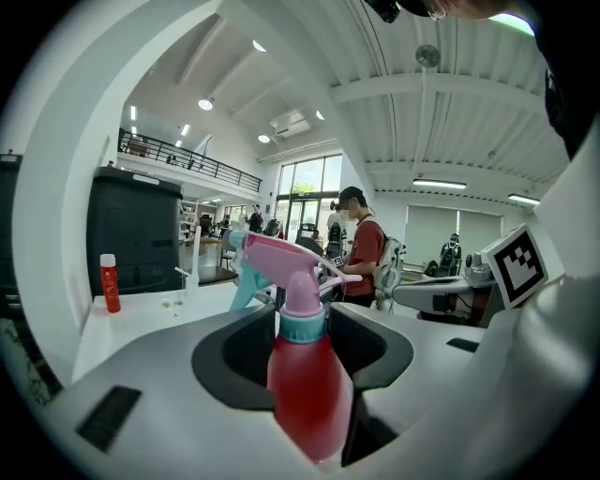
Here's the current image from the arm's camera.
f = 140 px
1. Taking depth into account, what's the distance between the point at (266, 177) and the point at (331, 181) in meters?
About 3.40 metres, straight-line.
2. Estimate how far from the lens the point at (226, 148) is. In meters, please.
It's 4.99 metres away.
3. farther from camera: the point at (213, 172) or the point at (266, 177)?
The point at (266, 177).
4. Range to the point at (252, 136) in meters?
5.59 metres, roughly.
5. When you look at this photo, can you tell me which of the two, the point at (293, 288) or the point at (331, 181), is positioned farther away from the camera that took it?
My answer is the point at (331, 181).
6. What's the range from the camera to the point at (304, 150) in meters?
The depth is 5.50 metres.
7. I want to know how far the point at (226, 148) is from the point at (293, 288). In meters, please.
The distance is about 6.96 metres.
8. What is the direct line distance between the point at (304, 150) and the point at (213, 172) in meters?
They're about 3.92 metres apart.
